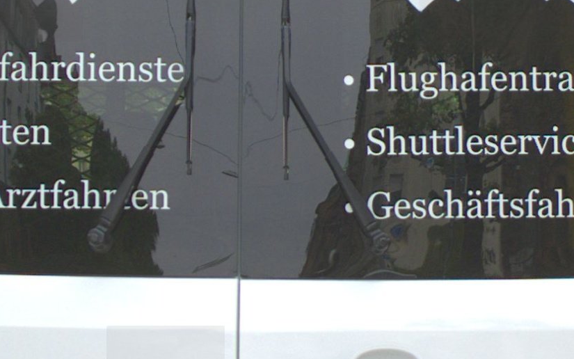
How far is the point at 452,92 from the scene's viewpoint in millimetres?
3838

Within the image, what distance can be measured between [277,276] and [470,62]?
457mm

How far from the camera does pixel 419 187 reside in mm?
3822

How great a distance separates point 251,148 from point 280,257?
7.0 inches

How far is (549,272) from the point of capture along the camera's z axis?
3.81 meters

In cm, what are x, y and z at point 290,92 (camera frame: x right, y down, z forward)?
(1, -14, 379)

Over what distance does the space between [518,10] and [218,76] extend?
0.55 meters

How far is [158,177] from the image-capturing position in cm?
381

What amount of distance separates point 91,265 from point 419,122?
571 mm

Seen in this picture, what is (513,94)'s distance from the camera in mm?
3893

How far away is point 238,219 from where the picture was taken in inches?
147

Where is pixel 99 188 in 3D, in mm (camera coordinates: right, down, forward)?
(-300, 14, 3825)

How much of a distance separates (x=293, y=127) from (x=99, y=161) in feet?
1.22

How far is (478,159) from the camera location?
3869mm

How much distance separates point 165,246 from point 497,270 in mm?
527

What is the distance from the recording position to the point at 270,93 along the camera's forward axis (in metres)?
3.81

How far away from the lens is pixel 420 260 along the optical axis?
12.4 feet

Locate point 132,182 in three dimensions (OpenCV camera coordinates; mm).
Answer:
(-247, 5, 3822)
